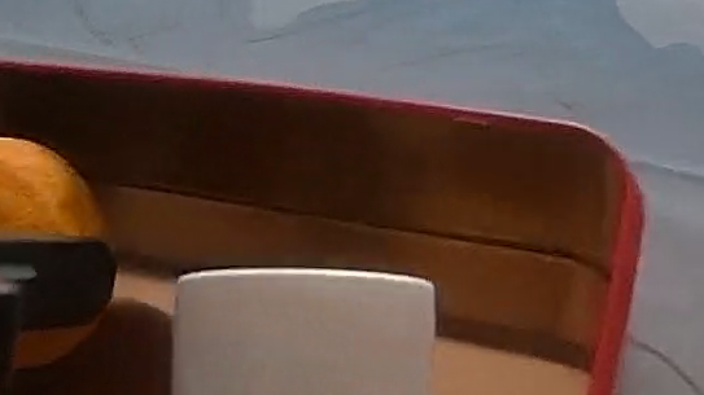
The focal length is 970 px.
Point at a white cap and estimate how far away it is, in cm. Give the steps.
Position in the image: (263, 339)
Endpoints: (172, 338), (432, 348)
Size in pixels = √((432 − 172)² + (348 − 338)²) = 260 px
True size ≈ 3.6 cm
Distance from the camera = focal length × true size / size in pixels = 970 × 3.6 / 260 = 13.4 cm
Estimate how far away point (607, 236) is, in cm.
19.5
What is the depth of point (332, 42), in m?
0.30
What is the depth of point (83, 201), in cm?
21.4
